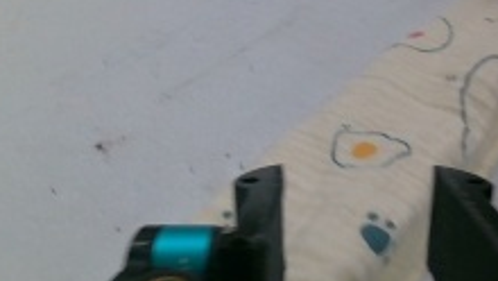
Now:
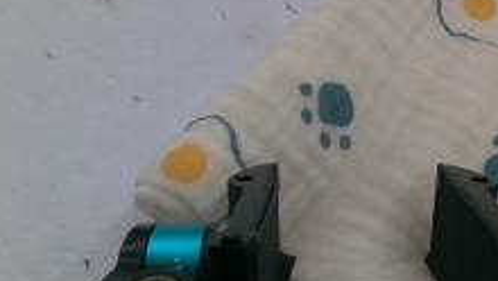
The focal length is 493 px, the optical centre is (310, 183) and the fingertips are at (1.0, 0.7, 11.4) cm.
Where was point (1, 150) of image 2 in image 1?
[6, 264]
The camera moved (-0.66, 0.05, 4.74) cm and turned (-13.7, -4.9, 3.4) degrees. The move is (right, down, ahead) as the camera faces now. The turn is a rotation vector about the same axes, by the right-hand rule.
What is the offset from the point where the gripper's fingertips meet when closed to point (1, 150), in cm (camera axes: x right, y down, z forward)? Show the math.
Same point in image 1: (6, 264)
Lens distortion: small
Without the rotation = (6, 264) rotated by (13.7, 4.9, -3.4) degrees = (67, 160)
Parallax in x = 67 − 1 = 66 px
Pixels from centre = 67 − 310 = -243 px
Depth = (focal length × move right − pixels from centre × move ahead) / parallax = (493 × (-0.66) − (-243) × 4.74) / 66 = (-325.38 − (-1151.82)) / 66 = 826.44 / 66 = 12.5 cm
Right of the camera = (x − centre x) × depth / focal length = (1 − 310) × 12.5 / 493 = -7.8 cm
Down from the camera = (y − centre y) × depth / focal length = (150 − 183) × 12.5 / 493 = -0.8 cm
Offset = (right, down, depth) − fingertips = (-7.8, -0.8, 12.5) − (1.0, 0.7, 11.4) = (-8.8, -1.5, 1.1) cm
Between the fingers? no
